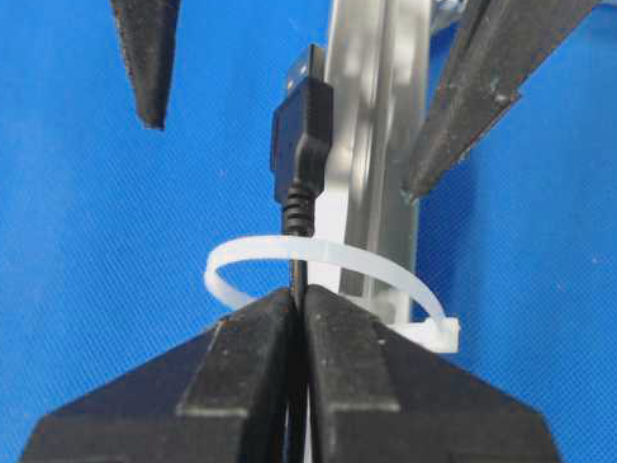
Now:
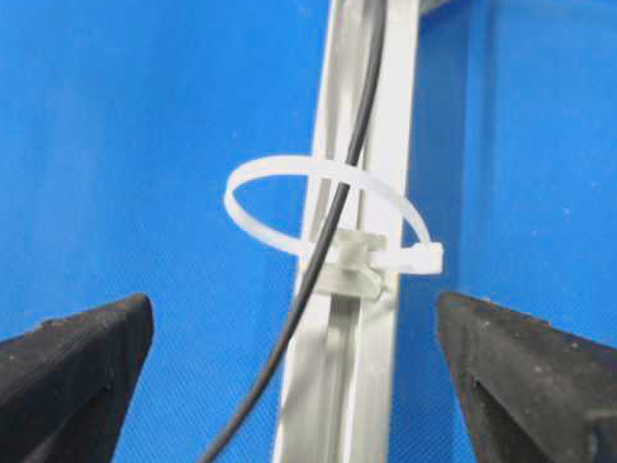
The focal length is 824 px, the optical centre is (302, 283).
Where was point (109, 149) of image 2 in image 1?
[77, 184]
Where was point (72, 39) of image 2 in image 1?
[37, 56]
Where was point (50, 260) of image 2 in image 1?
[8, 316]
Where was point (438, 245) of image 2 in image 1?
[454, 320]
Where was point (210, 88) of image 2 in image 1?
[192, 113]
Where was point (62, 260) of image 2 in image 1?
[22, 316]
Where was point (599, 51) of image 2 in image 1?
out of view
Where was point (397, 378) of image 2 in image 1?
hidden
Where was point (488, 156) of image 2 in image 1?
[505, 193]
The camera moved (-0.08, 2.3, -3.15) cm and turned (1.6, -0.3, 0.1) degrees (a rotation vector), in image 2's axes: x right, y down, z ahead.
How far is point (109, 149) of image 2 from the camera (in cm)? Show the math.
In image 1: (77, 184)
Lens distortion: small
With the camera's turn undone = (77, 184) rotated by (-1.6, 0.3, -0.1) degrees = (82, 208)
Shift in y = 208 - 149 = 59 px
Pixels from centre = 208 - 283 = -75 px
Depth = (focal length · move down - pixels from centre · move ahead) / shift = (824 · 2.3 - (-75) · (-3.15)) / 59 = (1895.2 - 236.25) / 59 = 1658.95 / 59 = 28.1 cm
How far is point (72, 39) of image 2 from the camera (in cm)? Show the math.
In image 1: (37, 56)
Lens distortion: small
With the camera's turn undone = (37, 56) rotated by (-1.6, 0.3, -0.1) degrees = (43, 81)
Shift in y = 81 - 39 = 42 px
Pixels from centre = 81 - 283 = -202 px
Depth = (focal length · move down - pixels from centre · move ahead) / shift = (824 · 2.3 - (-202) · (-3.15)) / 42 = (1895.2 - 636.3) / 42 = 1258.9 / 42 = 30.0 cm
